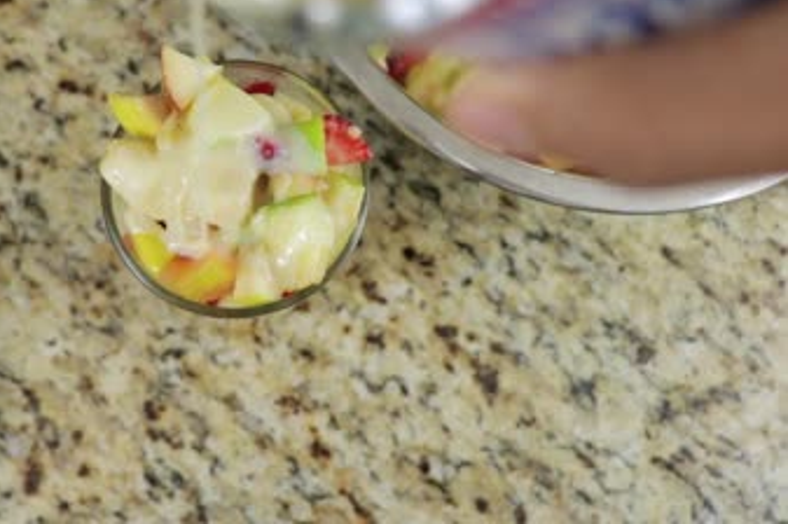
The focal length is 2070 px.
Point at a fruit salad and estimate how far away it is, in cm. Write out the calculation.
Position in the image: (232, 183)
Opposite edges: (108, 101), (349, 239)
Span in pixels = sqrt((349 - 108)**2 + (239 - 101)**2) = 278 px
True span ~ 9.0 cm
Depth = focal length * true span / span in pixels = 2070 * 9.0 / 278 = 67.0 cm
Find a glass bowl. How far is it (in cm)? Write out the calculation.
Position in the image: (263, 309)
Opposite edges: (171, 302), (316, 90)
Span in pixels = sqrt((316 - 171)**2 + (302 - 90)**2) = 257 px
True span ~ 8.8 cm
Depth = focal length * true span / span in pixels = 2070 * 8.8 / 257 = 70.9 cm
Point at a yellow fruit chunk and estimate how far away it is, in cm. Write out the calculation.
Position in the image: (199, 277)
Opposite edges: (160, 279), (234, 274)
Span in pixels = sqrt((234 - 160)**2 + (279 - 274)**2) = 74 px
True span ~ 2.5 cm
Depth = focal length * true span / span in pixels = 2070 * 2.5 / 74 = 69.9 cm
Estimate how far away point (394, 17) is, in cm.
51.2
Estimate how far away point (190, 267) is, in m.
0.684
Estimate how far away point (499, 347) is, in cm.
71.9
